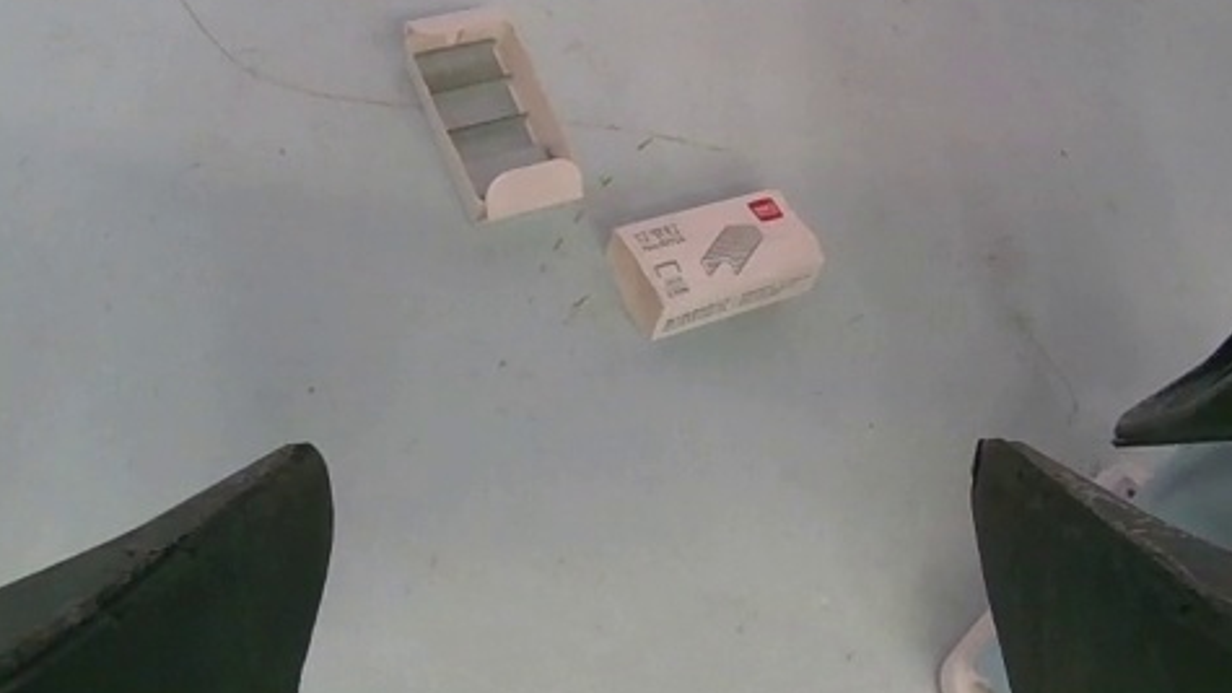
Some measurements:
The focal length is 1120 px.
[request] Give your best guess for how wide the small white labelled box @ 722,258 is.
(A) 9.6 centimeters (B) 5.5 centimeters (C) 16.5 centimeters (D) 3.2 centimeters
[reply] (D) 3.2 centimeters
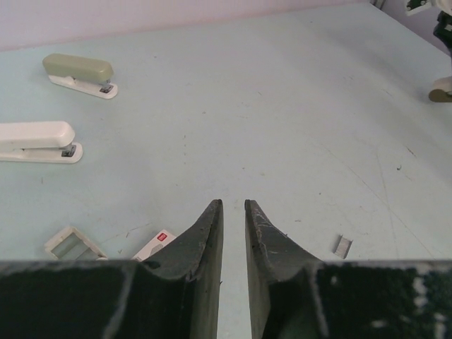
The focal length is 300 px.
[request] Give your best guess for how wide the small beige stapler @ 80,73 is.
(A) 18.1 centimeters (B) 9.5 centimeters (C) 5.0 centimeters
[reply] (C) 5.0 centimeters
